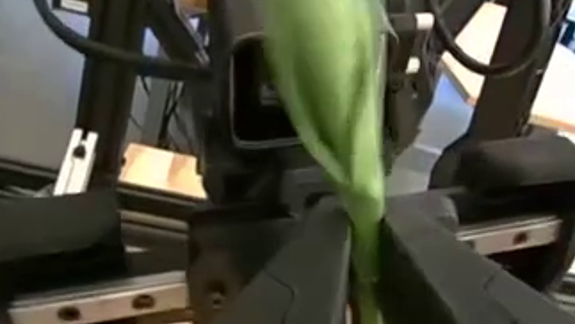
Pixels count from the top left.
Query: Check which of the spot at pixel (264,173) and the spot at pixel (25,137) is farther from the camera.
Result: spot at pixel (25,137)
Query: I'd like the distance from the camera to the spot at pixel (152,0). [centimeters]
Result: 43.7
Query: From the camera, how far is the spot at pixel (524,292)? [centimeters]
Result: 6.8
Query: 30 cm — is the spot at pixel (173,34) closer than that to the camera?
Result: No
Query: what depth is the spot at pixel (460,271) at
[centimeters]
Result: 7.5
